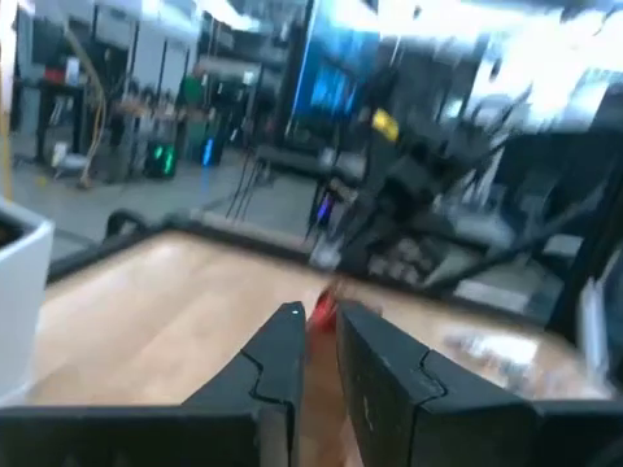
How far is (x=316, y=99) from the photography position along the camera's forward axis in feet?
4.33

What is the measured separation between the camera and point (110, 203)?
3.76 metres

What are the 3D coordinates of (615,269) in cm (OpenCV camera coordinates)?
(51.5, 6.1, 75.2)

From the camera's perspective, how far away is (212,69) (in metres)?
4.74

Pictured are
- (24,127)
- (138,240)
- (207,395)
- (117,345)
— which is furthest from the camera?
(24,127)

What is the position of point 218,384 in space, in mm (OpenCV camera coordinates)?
(-14, 23, 63)

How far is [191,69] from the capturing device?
469.0 cm

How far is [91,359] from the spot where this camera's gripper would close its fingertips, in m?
0.34

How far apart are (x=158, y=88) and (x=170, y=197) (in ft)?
4.19

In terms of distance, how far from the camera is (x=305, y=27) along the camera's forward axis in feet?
3.81

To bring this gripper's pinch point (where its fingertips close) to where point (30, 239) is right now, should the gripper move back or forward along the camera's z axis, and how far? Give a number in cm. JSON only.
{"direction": "forward", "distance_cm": 15.7}

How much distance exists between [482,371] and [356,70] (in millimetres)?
1247

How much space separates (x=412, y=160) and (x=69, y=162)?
4.56 m

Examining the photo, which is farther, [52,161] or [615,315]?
[52,161]

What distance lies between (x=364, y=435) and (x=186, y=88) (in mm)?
5145

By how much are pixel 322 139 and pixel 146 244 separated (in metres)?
0.90

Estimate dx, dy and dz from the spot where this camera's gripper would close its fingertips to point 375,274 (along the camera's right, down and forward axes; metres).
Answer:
(0.113, 0.054, 0.659)

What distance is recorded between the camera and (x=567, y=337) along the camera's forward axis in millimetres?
728

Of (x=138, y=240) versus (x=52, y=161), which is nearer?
(x=138, y=240)

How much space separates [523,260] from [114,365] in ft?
2.13

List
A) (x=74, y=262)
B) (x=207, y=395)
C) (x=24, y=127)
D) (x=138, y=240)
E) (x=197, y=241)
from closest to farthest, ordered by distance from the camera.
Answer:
1. (x=207, y=395)
2. (x=74, y=262)
3. (x=138, y=240)
4. (x=197, y=241)
5. (x=24, y=127)

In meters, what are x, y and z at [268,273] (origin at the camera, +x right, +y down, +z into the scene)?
(-0.073, 0.066, 0.693)

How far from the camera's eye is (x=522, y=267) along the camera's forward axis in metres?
0.76

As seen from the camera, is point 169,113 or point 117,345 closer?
point 117,345

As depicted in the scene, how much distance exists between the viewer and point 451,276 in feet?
2.46

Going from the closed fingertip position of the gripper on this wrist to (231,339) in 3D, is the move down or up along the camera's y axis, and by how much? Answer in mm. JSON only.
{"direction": "down", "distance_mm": 99}

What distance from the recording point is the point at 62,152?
4251mm
